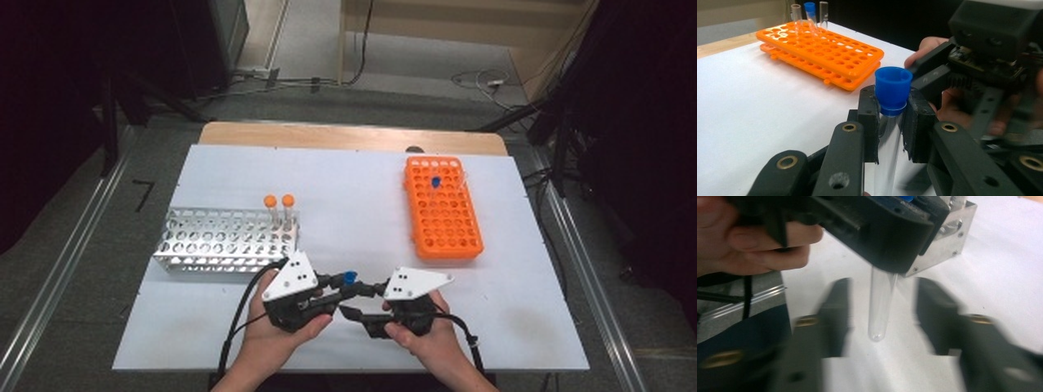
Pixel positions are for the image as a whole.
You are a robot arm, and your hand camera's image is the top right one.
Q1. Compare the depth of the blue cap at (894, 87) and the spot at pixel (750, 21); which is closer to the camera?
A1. blue cap at (894, 87)

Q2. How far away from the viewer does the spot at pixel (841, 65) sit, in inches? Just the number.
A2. 12.1

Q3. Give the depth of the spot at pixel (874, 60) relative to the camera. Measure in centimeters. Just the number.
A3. 33.9

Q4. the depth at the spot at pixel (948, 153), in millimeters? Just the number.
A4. 60

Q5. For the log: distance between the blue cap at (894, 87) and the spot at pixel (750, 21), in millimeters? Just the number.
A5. 1841

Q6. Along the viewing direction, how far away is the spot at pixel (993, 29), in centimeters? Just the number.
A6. 9.7

